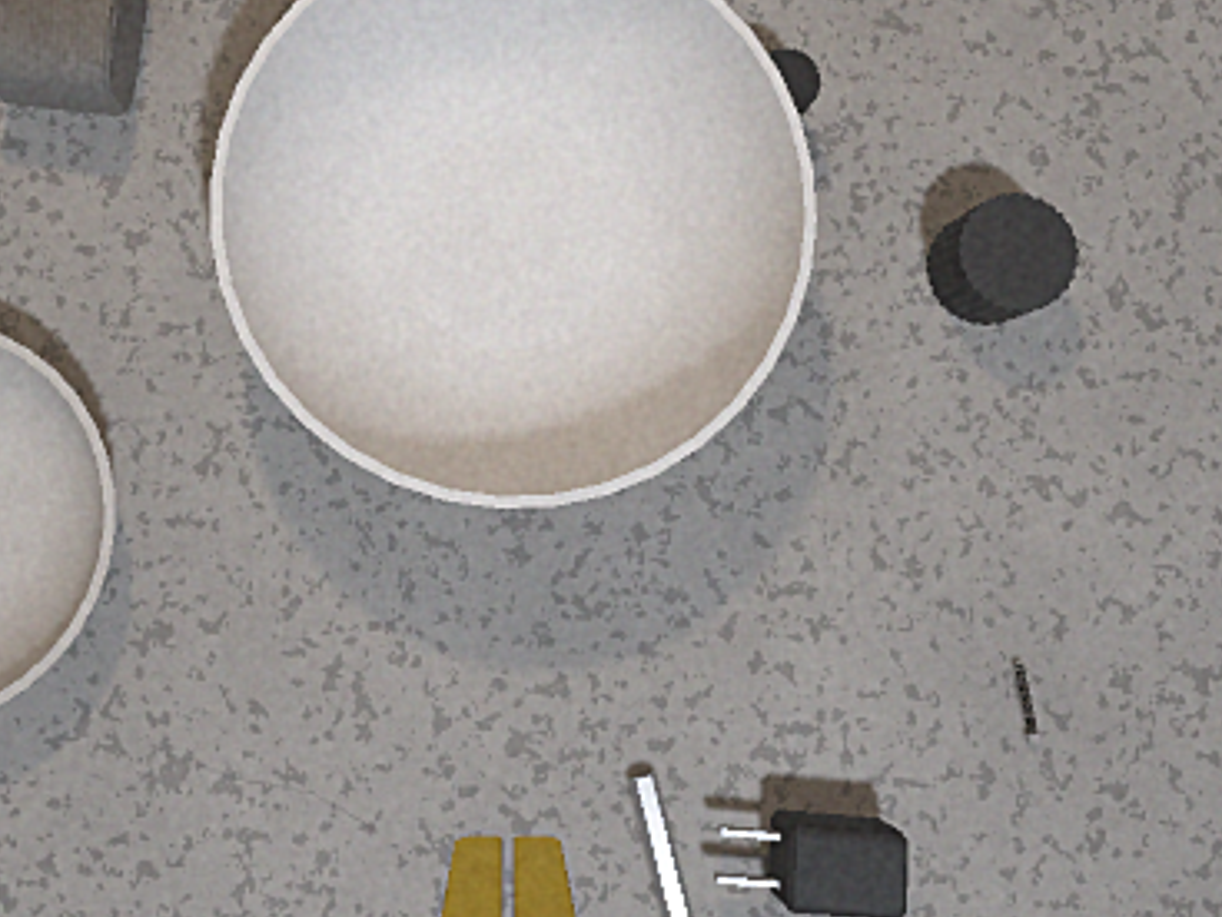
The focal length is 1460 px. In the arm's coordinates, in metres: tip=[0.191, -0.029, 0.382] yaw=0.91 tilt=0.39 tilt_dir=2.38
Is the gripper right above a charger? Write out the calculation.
Charger: pixel (831, 865)
Where the gripper would land: (456, 619)
Offset right in the image ≈ 0.102 m
Offset up in the image ≈ -0.064 m
Image right, in the arm's axes = (cos(yaw), sin(yaw)) = (cos(0.91), sin(0.91)) = (0.614, 0.790)
Image up, in the arm's axes = (-sin(yaw), cos(yaw)) = (-0.790, 0.614)
Move = offset right · image right + offset up · image up = 0.102 · (0.614, 0.790) + (-0.064) · (-0.790, 0.614) = (0.113, 0.041) m
Goal = tip + move = (0.191, -0.029) + (0.113, 0.041) = (0.304, 0.012) m
Distance to move = √(0.113² + 0.041²) = 0.120 m
Lined up (within 0.02 m)? 0.120 ≥ 0.02, so no
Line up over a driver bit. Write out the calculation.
Driver bit: pixel (665, 872)
Where the gripper would land: (456, 619)
Offset right in the image ≈ 0.060 m
Offset up in the image ≈ -0.070 m
Image right, in the arm's axes = (cos(yaw), sin(yaw)) = (cos(0.91), sin(0.91)) = (0.614, 0.790)
Image up, in the arm's axes = (-sin(yaw), cos(yaw)) = (-0.790, 0.614)
Move = offset right · image right + offset up · image up = 0.060 · (0.614, 0.790) + (-0.070) · (-0.790, 0.614) = (0.092, 0.004) m
Goal = tip + move = (0.191, -0.029) + (0.092, 0.004) = (0.283, -0.025) m
Distance to move = √(0.092² + 0.004²) = 0.092 m
Lined up to begin with (within 0.02 m)? 0.092 ≥ 0.02, so no
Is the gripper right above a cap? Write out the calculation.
Cap: pixel (1001, 260)
Where the gripper would land: (456, 619)
Offset right in the image ≈ 0.157 m
Offset up in the image ≈ 0.102 m
Image right, in the arm's axes = (cos(yaw), sin(yaw)) = (cos(0.91), sin(0.91)) = (0.614, 0.790)
Image up, in the arm's axes = (-sin(yaw), cos(yaw)) = (-0.790, 0.614)
Move = offset right · image right + offset up · image up = 0.157 · (0.614, 0.790) + 0.102 · (-0.790, 0.614) = (0.016, 0.187) m
Goal = tip + move = (0.191, -0.029) + (0.016, 0.187) = (0.207, 0.158) m
Distance to move = √(0.016² + 0.187²) = 0.188 m
Lined up (within 0.02 m)? 0.188 ≥ 0.02, so no
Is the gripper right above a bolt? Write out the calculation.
Bolt: pixel (1027, 706)
Where the gripper would land: (456, 619)
Offset right in the image ≈ 0.167 m
Offset up in the image ≈ -0.026 m
Image right, in the arm's axes = (cos(yaw), sin(yaw)) = (cos(0.91), sin(0.91)) = (0.614, 0.790)
Image up, in the arm's axes = (-sin(yaw), cos(yaw)) = (-0.790, 0.614)
Move = offset right · image right + offset up · image up = 0.167 · (0.614, 0.790) + (-0.026) · (-0.790, 0.614) = (0.123, 0.116) m
Goal = tip + move = (0.191, -0.029) + (0.123, 0.116) = (0.314, 0.087) m
Distance to move = √(0.123² + 0.116²) = 0.169 m
Lined up (within 0.02 m)? 0.169 ≥ 0.02, so no
